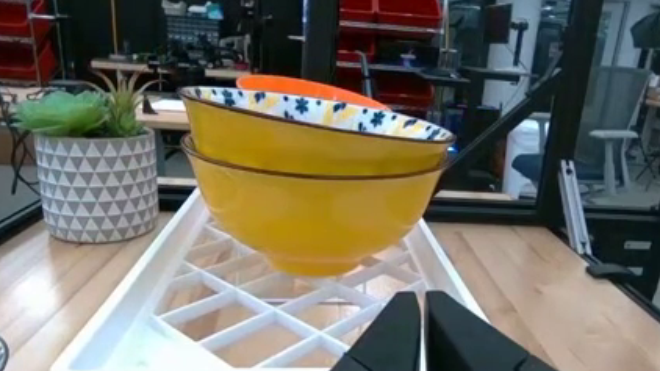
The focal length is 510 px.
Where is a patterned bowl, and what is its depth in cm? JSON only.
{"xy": [277, 132], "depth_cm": 17.3}
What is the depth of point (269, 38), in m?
4.68
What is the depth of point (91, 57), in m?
4.71
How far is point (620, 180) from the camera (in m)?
3.06
